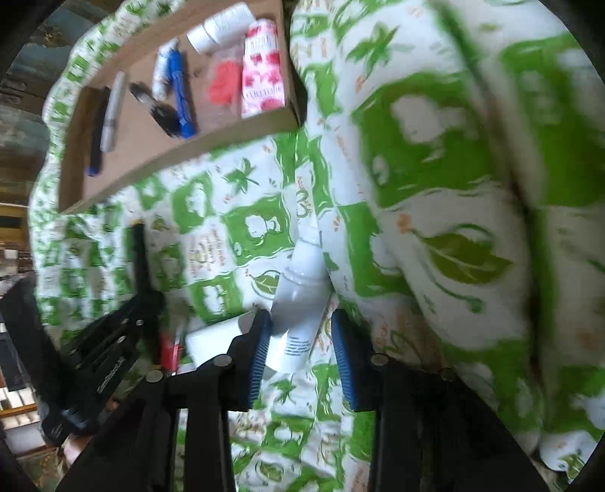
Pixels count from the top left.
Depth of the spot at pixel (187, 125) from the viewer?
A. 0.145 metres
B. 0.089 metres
A.
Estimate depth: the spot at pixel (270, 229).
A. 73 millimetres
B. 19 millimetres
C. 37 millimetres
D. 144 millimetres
D.
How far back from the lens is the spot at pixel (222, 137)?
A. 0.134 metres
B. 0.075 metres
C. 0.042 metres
A.
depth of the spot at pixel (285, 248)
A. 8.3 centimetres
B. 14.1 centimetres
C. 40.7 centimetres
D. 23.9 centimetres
B.
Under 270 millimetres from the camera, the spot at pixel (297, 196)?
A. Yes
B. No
A.
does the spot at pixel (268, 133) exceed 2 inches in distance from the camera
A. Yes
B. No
A.
